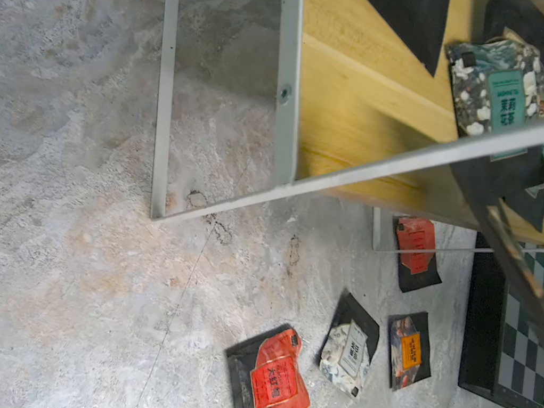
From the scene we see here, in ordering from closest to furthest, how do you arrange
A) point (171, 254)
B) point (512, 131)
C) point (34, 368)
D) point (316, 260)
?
point (512, 131), point (34, 368), point (171, 254), point (316, 260)

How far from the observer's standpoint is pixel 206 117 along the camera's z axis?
315 millimetres

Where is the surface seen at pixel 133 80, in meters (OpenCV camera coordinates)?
(-0.110, -0.091, 0.273)

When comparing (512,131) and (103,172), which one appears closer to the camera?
(512,131)

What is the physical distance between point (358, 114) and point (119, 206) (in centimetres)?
17.6

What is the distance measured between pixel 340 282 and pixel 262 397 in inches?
5.81

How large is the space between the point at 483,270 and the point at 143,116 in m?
0.548

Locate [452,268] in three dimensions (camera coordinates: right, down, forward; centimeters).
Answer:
(25.1, 8.9, 56.8)

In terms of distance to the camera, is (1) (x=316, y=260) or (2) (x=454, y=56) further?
(1) (x=316, y=260)

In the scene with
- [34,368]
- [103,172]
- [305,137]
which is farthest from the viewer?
[103,172]

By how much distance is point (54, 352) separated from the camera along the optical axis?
21.4 cm

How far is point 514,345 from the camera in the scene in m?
0.581

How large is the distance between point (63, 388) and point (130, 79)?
0.218 m

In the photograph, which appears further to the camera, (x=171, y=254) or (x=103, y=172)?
(x=171, y=254)

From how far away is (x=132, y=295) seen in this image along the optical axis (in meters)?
0.254

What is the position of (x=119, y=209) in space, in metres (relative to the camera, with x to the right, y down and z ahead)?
(-0.116, 0.004, 0.255)

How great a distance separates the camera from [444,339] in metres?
0.539

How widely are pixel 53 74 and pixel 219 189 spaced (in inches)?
6.03

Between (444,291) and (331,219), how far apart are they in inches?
9.66

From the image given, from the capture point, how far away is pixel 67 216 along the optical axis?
0.753 feet

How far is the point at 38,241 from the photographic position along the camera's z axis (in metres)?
0.215

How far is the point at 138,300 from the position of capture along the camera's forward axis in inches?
10.09

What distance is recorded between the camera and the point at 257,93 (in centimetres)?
35.7
